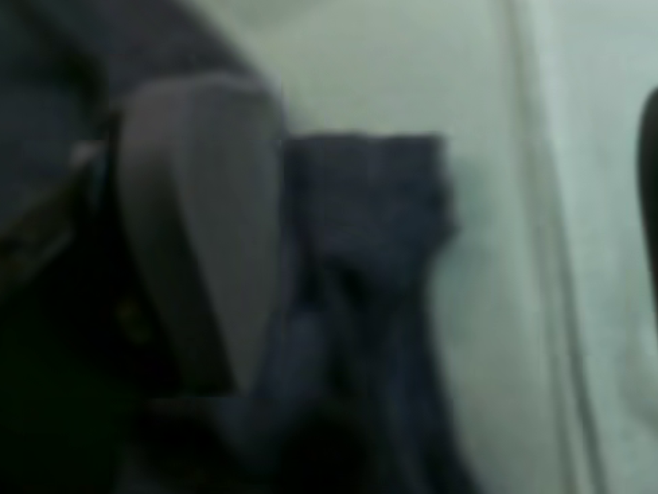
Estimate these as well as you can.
Operator: How much deeper does the spot at pixel x=447, y=143 sit in the image than the spot at pixel x=599, y=382 (centimeters)?
Robot: 3.7 centimetres
Operator: Distance from camera to the spot at pixel x=287, y=63 minus distance to the spot at pixel x=528, y=462: what is it (centimeters)?
Robot: 6.3 centimetres
Operator: How far off is the spot at pixel x=637, y=77 from whoever took this picture (centimeters)?
Robot: 21.5 centimetres
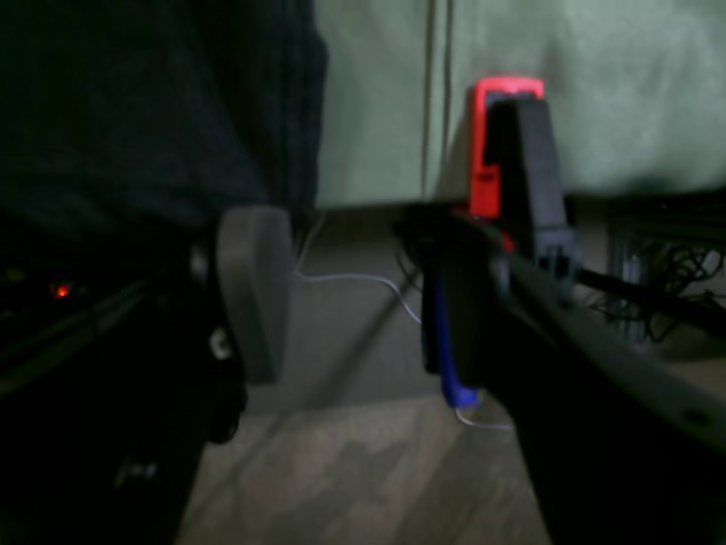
Operator: How much deeper does the shirt at x=68, y=98 sit in the image than the spot at pixel x=623, y=361 (centimeters)?
Robot: 9.3 centimetres
Operator: Distance from camera to the spot at pixel x=175, y=97 minus distance to the spot at pixel x=610, y=341: what is it (centimeters)?
Robot: 9.2 centimetres
Operator: How far off is the red clamp at x=493, y=144 from whoever took this picture (centimeters)?
Robot: 16.6 centimetres
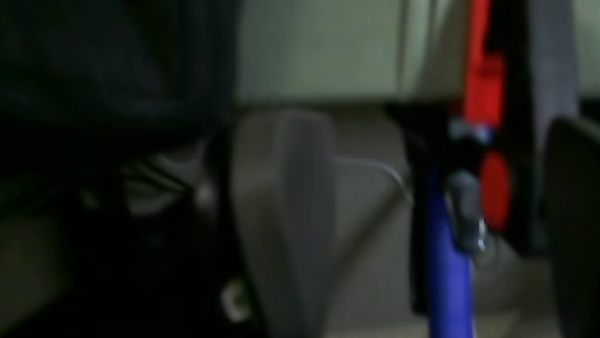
Operator: How far off is the red clamp at x=513, y=32 from whoever took this picture (centimeters)?
Robot: 14.7 centimetres
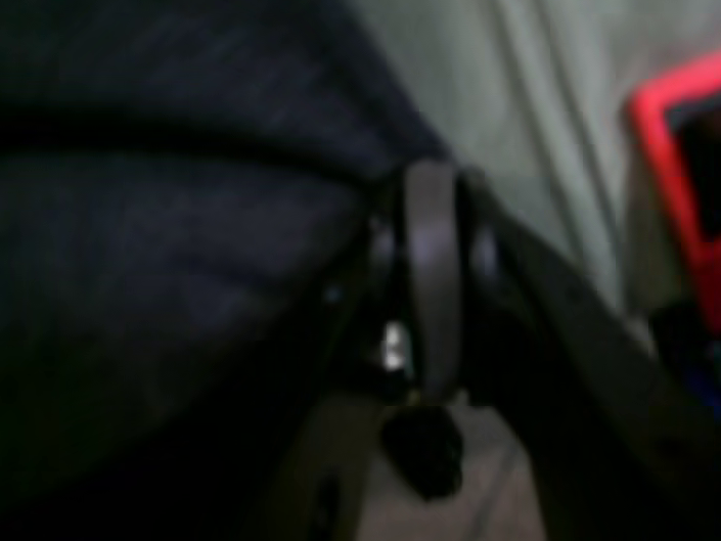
Operator: How far off is the spot at pixel x=450, y=237 from whoever took this picture (centimeters)?
Robot: 9.7 centimetres
